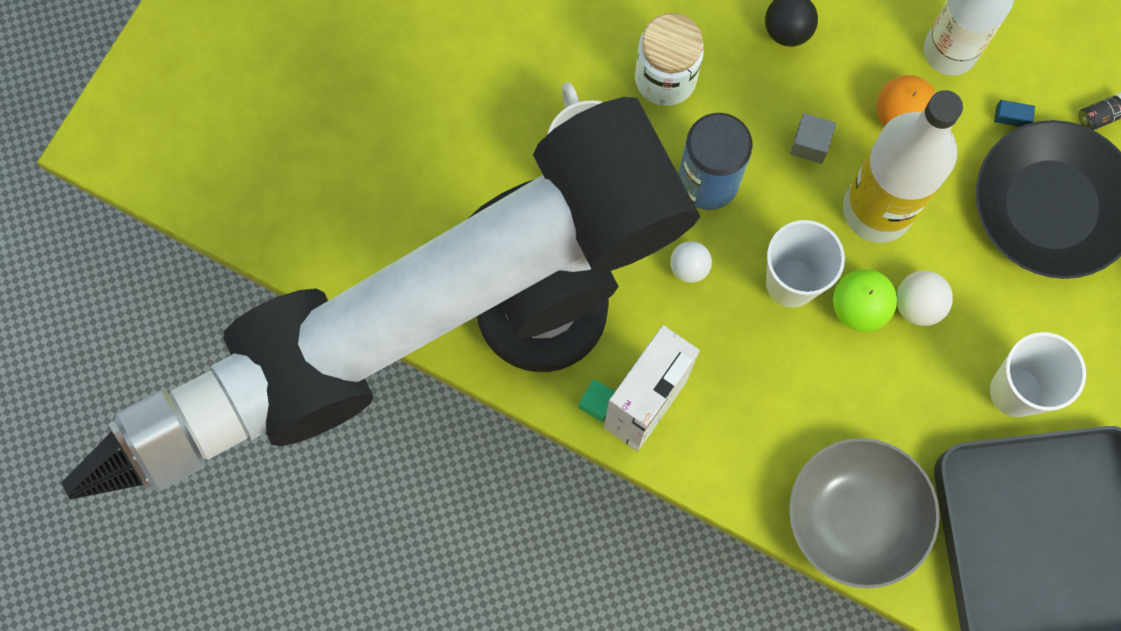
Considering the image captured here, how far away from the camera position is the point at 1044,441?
5.409ft

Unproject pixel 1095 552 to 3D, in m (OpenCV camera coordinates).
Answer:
(0.539, 0.239, 1.622)

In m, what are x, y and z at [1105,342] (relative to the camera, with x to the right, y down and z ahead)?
(0.567, 0.028, 1.676)

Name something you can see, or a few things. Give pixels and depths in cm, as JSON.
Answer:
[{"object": "bowl", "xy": [864, 513], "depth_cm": 162.9}, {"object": "battery", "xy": [1101, 112], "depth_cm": 170.8}]

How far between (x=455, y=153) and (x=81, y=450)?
1128mm

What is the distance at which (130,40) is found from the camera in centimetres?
174.9

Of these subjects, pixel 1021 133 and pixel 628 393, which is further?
pixel 1021 133

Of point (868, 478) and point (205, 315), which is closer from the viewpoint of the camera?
point (868, 478)

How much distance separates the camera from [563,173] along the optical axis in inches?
53.35

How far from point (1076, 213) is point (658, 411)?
0.53m

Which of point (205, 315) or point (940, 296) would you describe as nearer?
point (940, 296)

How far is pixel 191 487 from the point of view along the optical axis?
254.5 centimetres

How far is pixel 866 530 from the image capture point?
162.5 centimetres

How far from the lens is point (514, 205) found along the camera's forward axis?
138.9 centimetres

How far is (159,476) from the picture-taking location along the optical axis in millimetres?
1480

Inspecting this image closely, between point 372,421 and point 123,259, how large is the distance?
1.613ft

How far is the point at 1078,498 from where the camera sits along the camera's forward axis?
1.64 m

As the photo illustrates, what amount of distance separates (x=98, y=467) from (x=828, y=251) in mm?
737
